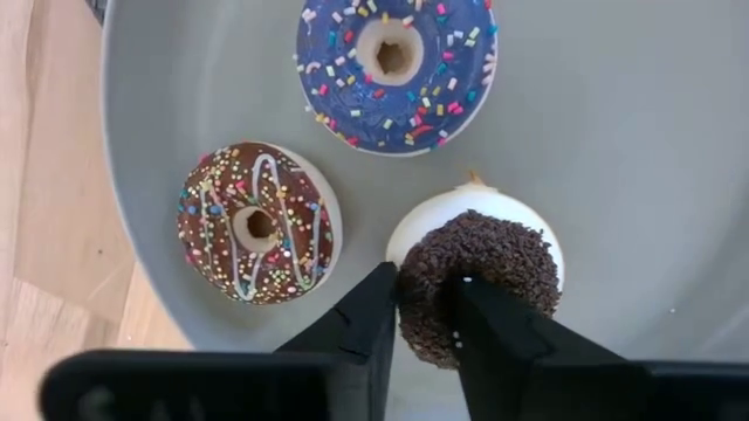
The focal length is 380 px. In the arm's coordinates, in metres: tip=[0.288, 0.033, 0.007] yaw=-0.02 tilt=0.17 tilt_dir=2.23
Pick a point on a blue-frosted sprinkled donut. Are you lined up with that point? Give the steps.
Blue-frosted sprinkled donut: pixel (396, 70)
Going straight down, the gripper lands at: (412, 280)
Error right in the image ≈ -0.005 m
Error up in the image ≈ 0.056 m
Image right, in the arm's axes = (cos(yaw), sin(yaw)) = (cos(-0.02), sin(-0.02)) = (1.000, -0.020)
Image up, in the arm's axes = (-sin(yaw), cos(yaw)) = (0.020, 1.000)
Move = error right × image right + error up × image up = -0.005 × (1.000, -0.020) + 0.056 × (0.020, 1.000) = (-0.004, 0.056) m
New position = tip + move = (0.288, 0.033) + (-0.004, 0.056) = (0.284, 0.089) m
Length of the move = √((-0.004)² + 0.056²) = 0.056 m
Lined up (within 0.02 m)? 0.056 ≥ 0.02, so no
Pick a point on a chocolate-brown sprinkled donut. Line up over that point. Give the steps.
Chocolate-brown sprinkled donut: pixel (259, 222)
Going straight down, the gripper lands at: (412, 280)
Error right in the image ≈ -0.043 m
Error up in the image ≈ 0.017 m
Image right, in the arm's axes = (cos(yaw), sin(yaw)) = (cos(-0.02), sin(-0.02)) = (1.000, -0.020)
Image up, in the arm's axes = (-sin(yaw), cos(yaw)) = (0.020, 1.000)
Move = error right × image right + error up × image up = -0.043 × (1.000, -0.020) + 0.017 × (0.020, 1.000) = (-0.043, 0.018) m
New position = tip + move = (0.288, 0.033) + (-0.043, 0.018) = (0.245, 0.051) m
Length of the move = √((-0.043)² + 0.018²) = 0.047 m
Lined up already (within 0.02 m)? 0.047 ≥ 0.02, so no
